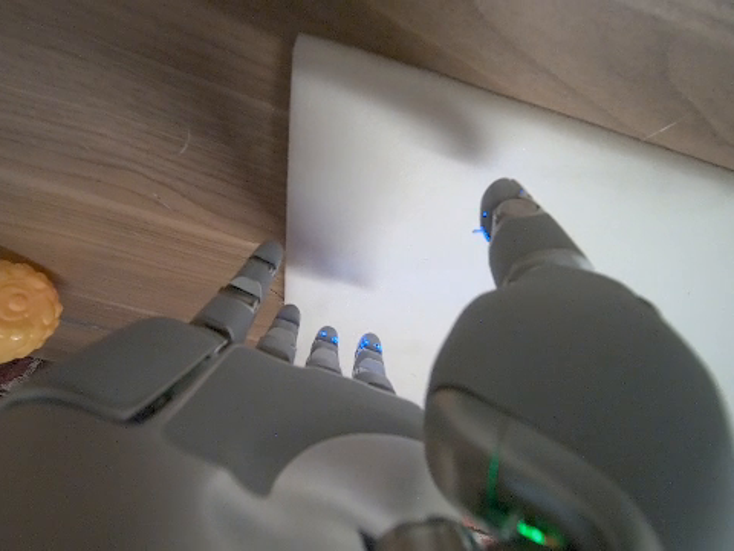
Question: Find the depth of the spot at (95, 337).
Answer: ~45.3 centimetres

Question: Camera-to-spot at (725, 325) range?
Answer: ~25.1 centimetres

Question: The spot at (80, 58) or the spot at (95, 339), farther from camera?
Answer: the spot at (95, 339)

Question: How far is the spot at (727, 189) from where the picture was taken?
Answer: ~16.5 centimetres

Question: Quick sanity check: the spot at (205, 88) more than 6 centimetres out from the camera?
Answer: yes

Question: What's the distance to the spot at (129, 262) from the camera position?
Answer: ~28.3 centimetres

